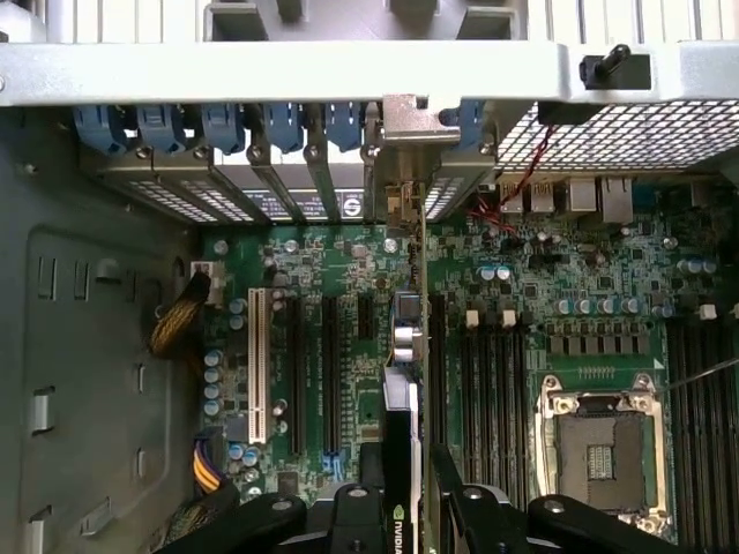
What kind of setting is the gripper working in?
It is working inside an open computer case.

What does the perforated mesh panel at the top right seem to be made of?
It seems to be made of metal.

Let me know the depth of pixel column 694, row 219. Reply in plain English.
Around 27.6 cm.

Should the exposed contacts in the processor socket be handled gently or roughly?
Gently

